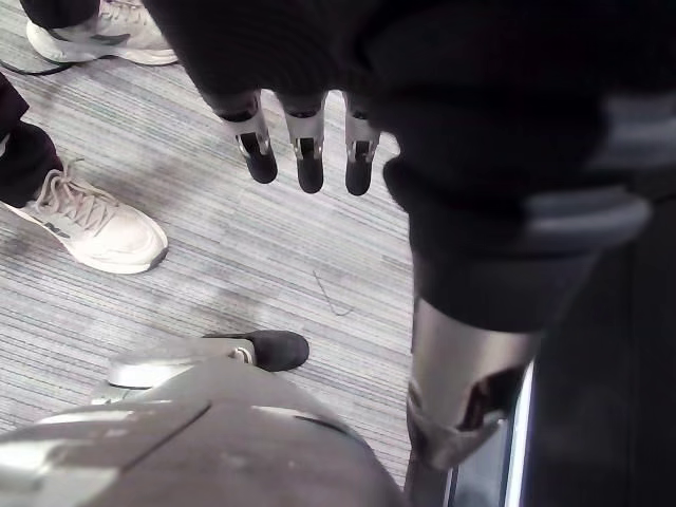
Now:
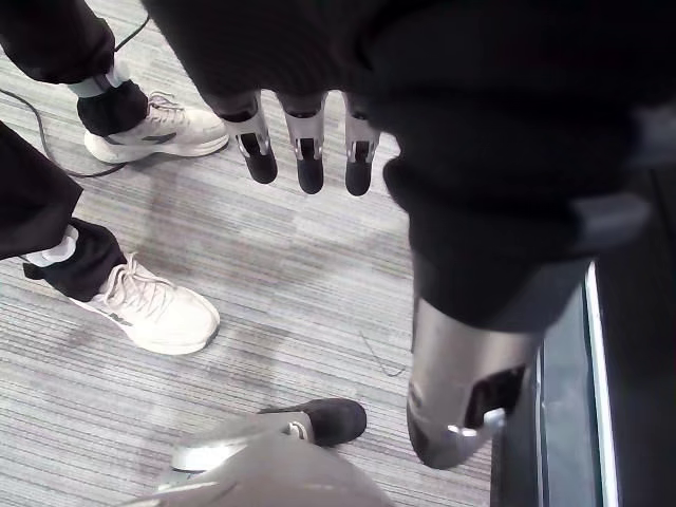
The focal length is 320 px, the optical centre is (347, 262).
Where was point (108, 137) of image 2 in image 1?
[53, 31]
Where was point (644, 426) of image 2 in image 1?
[560, 377]
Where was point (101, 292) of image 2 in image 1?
[35, 198]
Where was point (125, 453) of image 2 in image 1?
[61, 363]
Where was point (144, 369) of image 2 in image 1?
[84, 284]
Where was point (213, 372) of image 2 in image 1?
[158, 294]
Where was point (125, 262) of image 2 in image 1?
[60, 169]
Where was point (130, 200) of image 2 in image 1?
[76, 105]
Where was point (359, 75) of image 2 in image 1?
on the gripper
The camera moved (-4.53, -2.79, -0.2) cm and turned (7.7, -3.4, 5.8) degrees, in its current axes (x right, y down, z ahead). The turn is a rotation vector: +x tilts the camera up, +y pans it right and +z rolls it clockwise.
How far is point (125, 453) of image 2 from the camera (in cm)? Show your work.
Match in image 1: (61, 363)
Lens distortion: small
Corrected for the turn = (61, 363) rotated by (-7.7, 3.4, -5.8) degrees = (92, 435)
Parallax in x = 92 - 125 = -33 px
Pixels from centre = 92 - 347 = -255 px
Depth = (focal length × move right - pixels from centre × move ahead) / parallax = (320 × (-4.53) - (-255) × (-0.2)) / (-33) = (-1449.6 - 51) / (-33) = -1500.6 / (-33) = 45.5 cm
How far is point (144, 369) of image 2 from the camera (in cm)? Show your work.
Match in image 1: (84, 284)
Lens distortion: small
Corrected for the turn = (84, 284) rotated by (-7.7, 3.4, -5.8) degrees = (114, 351)
Parallax in x = 114 - 144 = -30 px
Pixels from centre = 114 - 347 = -233 px
Depth = (focal length × move right - pixels from centre × move ahead) / parallax = (320 × (-4.53) - (-233) × (-0.2)) / (-30) = (-1449.6 - 46.6) / (-30) = -1496.2 / (-30) = 49.9 cm
